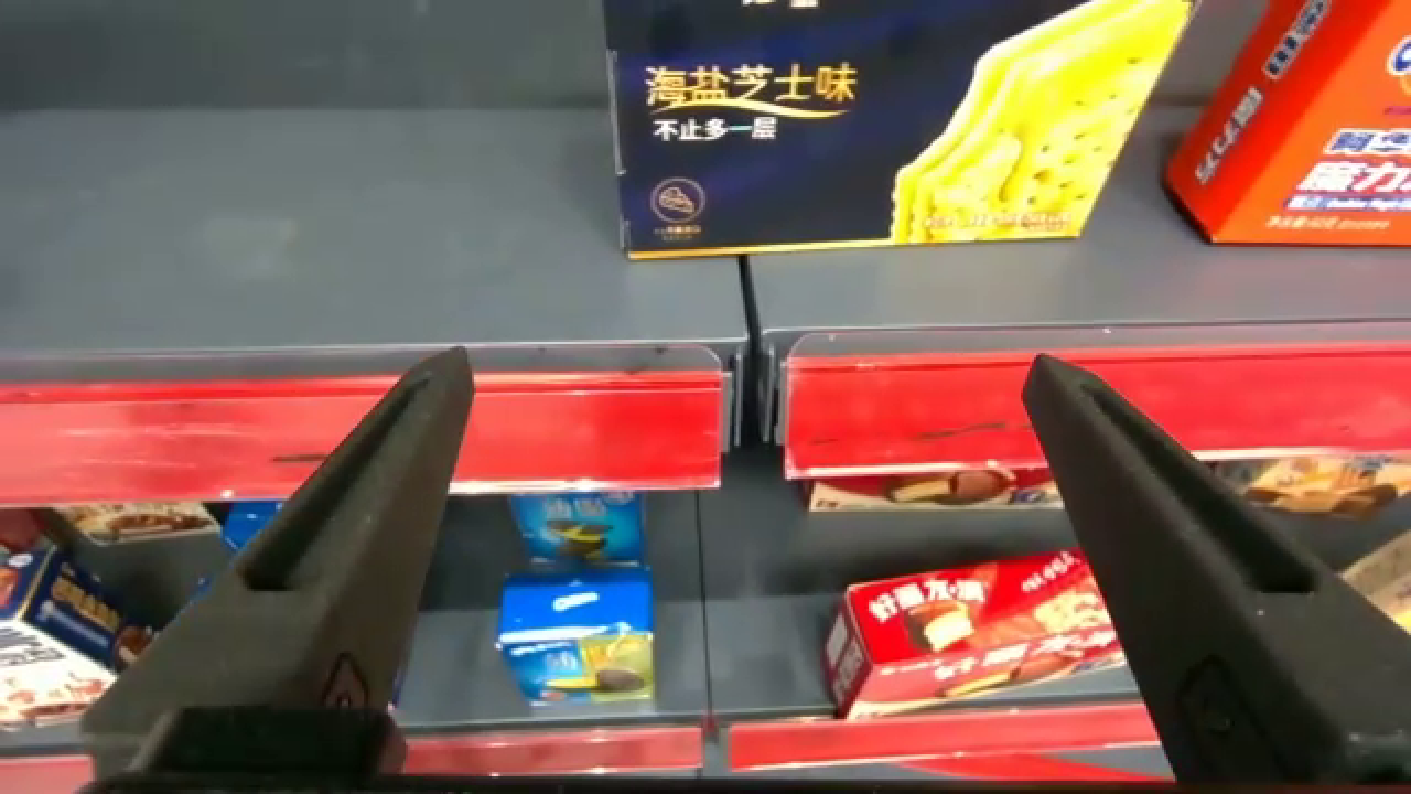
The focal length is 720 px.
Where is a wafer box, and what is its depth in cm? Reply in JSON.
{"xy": [834, 122], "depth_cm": 21.1}
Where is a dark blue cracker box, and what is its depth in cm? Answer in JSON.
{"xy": [576, 616], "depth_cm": 45.1}
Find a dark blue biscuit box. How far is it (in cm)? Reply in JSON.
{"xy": [71, 640], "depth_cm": 43.1}
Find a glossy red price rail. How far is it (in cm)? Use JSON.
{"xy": [217, 440], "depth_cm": 21.3}
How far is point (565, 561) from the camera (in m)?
0.567
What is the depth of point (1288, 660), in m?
0.069
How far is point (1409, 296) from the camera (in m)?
0.230
